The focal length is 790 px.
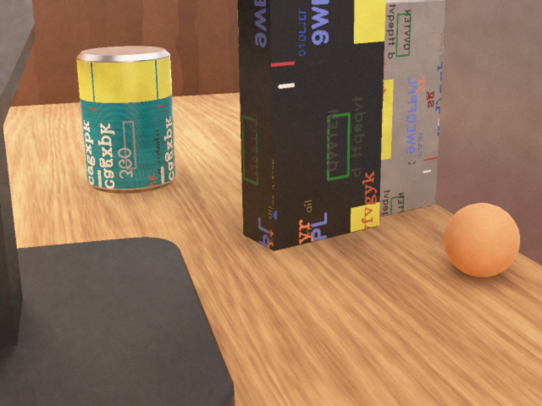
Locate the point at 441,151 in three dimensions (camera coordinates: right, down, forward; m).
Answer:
(0.165, -0.049, 0.766)

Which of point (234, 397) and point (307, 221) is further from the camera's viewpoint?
point (307, 221)

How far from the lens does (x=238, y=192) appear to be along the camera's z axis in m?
0.638

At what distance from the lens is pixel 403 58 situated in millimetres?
547

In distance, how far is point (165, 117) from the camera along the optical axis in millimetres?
637

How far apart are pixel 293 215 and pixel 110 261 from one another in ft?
0.392

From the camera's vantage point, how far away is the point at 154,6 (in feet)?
3.423

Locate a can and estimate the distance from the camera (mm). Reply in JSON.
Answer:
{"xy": [127, 118], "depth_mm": 617}

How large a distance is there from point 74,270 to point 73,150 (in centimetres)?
35.4

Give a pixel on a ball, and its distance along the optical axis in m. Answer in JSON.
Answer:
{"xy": [482, 239], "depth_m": 0.440}

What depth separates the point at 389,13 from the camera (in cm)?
53.1

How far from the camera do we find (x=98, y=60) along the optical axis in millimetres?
606

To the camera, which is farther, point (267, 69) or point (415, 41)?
point (415, 41)

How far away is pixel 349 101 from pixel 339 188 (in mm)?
58

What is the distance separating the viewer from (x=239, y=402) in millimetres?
336

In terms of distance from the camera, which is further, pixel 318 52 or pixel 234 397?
pixel 318 52

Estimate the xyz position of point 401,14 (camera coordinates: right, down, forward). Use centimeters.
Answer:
(8.8, -12.7, 53.7)

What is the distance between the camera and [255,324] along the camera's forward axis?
1.337 feet

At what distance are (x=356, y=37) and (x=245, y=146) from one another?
0.326 ft
